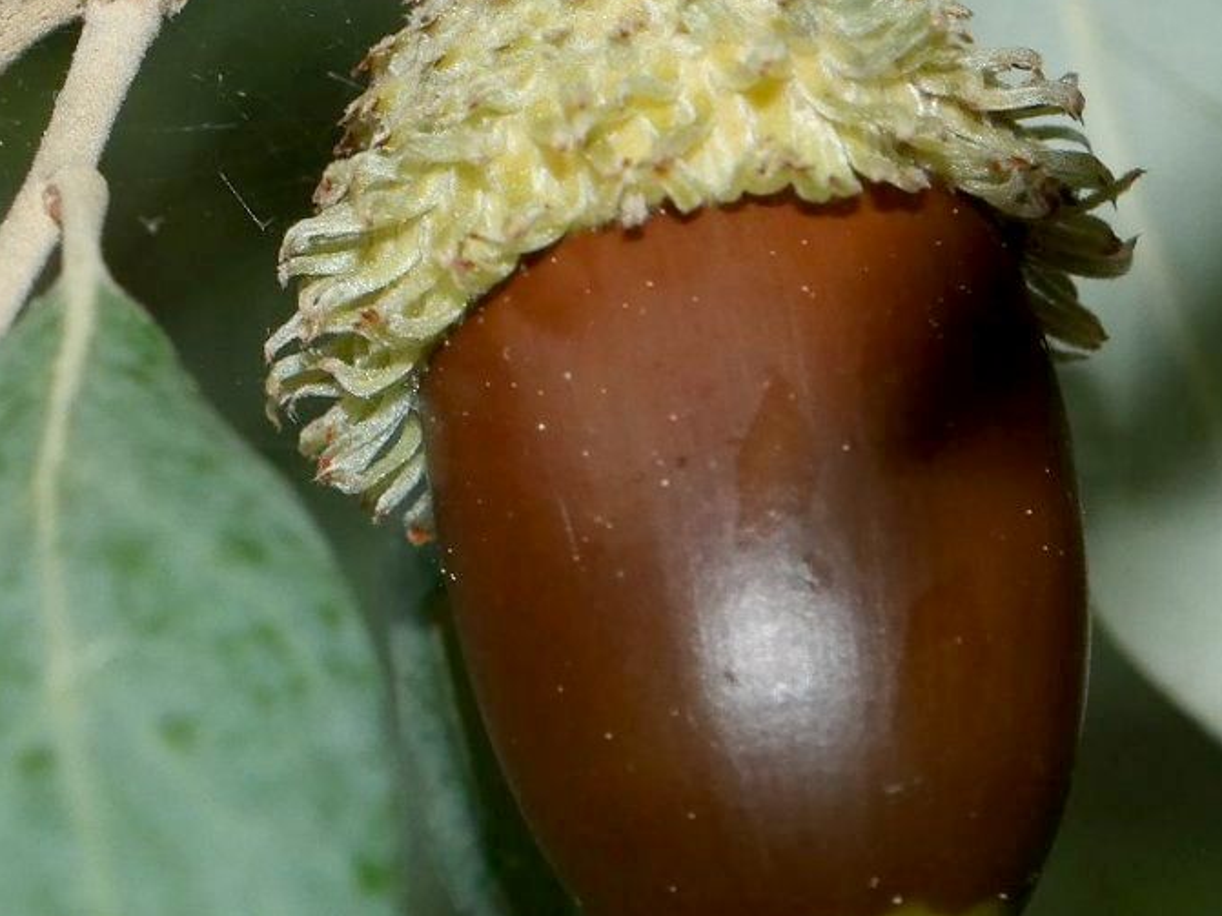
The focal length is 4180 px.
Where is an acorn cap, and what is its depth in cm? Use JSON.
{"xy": [647, 126], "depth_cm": 12.3}
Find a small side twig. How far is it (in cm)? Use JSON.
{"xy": [46, 186], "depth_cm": 11.0}
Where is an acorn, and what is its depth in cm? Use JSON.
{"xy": [723, 432], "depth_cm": 11.4}
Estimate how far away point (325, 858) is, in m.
0.09
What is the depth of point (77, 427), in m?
0.10
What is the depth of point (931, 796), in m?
0.11
